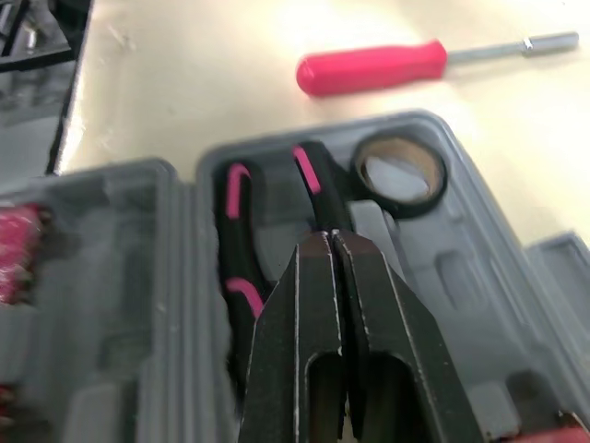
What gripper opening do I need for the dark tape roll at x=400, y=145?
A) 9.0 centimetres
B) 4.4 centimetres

B

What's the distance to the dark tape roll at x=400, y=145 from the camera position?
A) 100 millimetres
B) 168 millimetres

B

